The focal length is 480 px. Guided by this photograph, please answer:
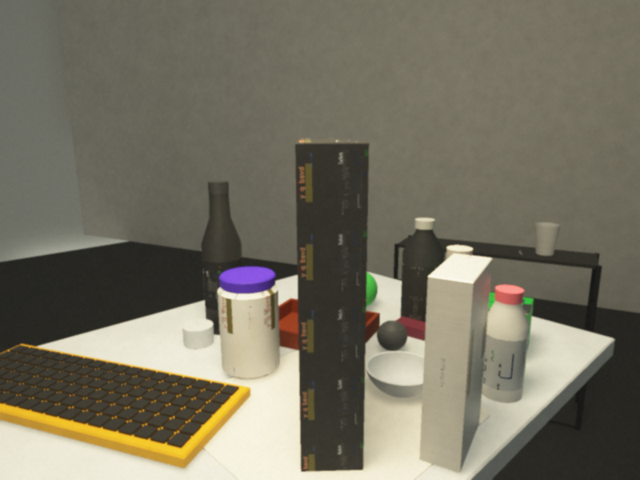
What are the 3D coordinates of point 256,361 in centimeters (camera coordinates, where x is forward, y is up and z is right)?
(58.4, -14.9, -7.8)

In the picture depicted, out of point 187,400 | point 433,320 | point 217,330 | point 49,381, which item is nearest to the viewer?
point 433,320

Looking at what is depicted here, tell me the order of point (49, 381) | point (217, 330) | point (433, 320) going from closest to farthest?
point (433, 320) < point (49, 381) < point (217, 330)

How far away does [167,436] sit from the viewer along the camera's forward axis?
45.7cm

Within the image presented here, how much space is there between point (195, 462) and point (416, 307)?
407 mm

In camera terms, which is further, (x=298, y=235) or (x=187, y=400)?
(x=187, y=400)

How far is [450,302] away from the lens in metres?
0.40

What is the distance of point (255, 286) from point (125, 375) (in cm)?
19.0

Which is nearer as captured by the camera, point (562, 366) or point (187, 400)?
point (187, 400)

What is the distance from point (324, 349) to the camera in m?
0.41

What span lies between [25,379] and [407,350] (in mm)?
485

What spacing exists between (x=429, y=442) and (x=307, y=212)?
243 mm

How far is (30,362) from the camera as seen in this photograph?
0.61m

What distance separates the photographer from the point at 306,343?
0.40 metres

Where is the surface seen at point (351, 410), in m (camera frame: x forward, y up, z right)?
(0.419, -0.150, 0.028)

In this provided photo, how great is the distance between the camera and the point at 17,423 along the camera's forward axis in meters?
0.50

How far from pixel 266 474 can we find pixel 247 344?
0.573ft

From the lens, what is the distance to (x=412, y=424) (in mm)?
502

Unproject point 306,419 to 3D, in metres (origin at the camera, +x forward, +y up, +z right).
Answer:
(0.420, -0.158, -0.012)

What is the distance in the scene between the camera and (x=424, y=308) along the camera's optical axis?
2.411 ft

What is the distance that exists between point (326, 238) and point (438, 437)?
0.21m

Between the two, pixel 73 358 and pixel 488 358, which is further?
pixel 73 358

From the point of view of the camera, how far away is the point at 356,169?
372mm
